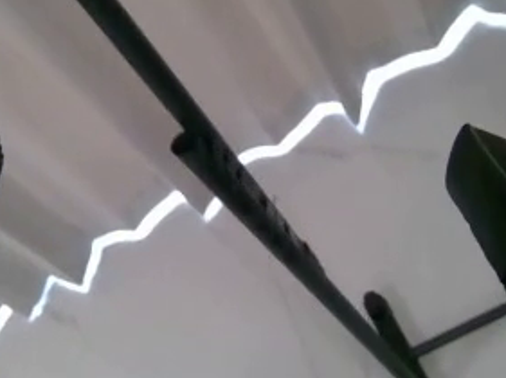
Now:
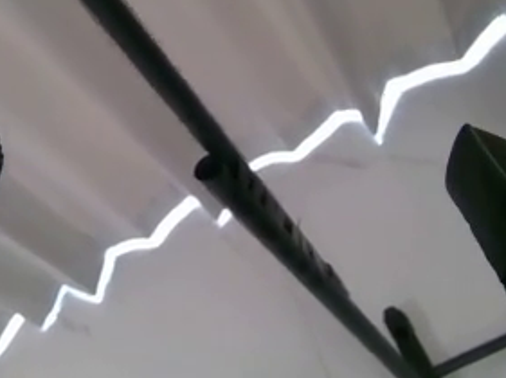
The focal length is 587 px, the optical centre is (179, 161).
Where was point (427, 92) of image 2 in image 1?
[406, 82]
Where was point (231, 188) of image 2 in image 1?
[206, 160]
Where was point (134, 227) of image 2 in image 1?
[120, 219]
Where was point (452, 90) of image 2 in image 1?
[430, 79]
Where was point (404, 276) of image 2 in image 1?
[386, 262]
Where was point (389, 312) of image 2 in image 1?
[369, 296]
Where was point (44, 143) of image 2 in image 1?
[31, 135]
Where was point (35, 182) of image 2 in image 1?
[25, 176]
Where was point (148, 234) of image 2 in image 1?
[134, 226]
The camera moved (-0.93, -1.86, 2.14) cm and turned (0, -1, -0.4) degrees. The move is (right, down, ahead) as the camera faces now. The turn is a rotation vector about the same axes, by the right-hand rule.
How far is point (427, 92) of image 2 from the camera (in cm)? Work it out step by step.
In image 1: (406, 82)
Lens distortion: small
With the camera's turn undone = (406, 82) rotated by (0, 1, 0.4) degrees = (418, 83)
Parallax in x = 418 - 427 = -9 px, too small to triangulate
Depth by eye: about 125.7 cm
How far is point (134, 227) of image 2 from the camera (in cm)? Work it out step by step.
In image 1: (120, 219)
Lens distortion: small
With the camera's turn undone = (120, 219) rotated by (0, 1, 0.4) degrees = (130, 219)
Parallax in y = 219 - 227 = -8 px, too small to triangulate
Depth by eye: about 139.2 cm
